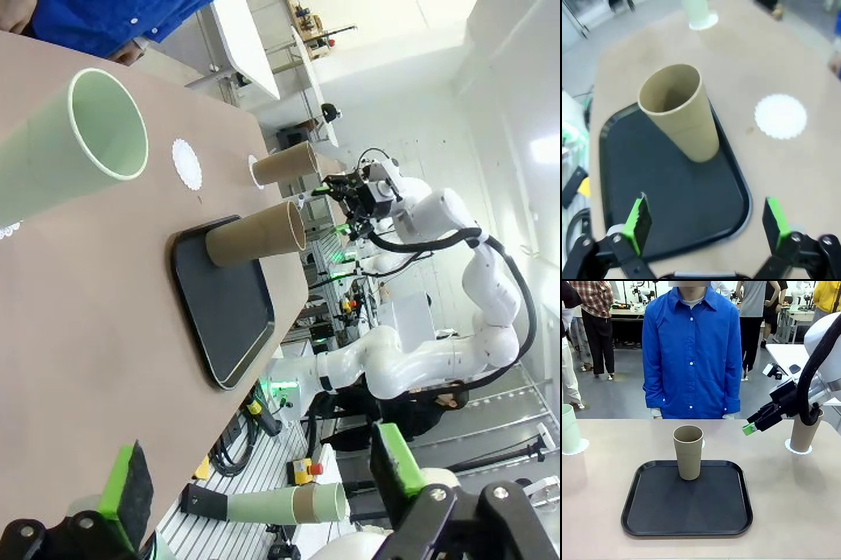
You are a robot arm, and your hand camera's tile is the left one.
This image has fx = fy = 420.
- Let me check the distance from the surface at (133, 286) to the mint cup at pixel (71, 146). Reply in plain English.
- About 29.3 cm, straight-line.
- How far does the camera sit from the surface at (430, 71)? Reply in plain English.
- The camera is 420.5 cm from the surface at (430, 71).
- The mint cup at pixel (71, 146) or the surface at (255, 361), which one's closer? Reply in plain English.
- Closer: the mint cup at pixel (71, 146)
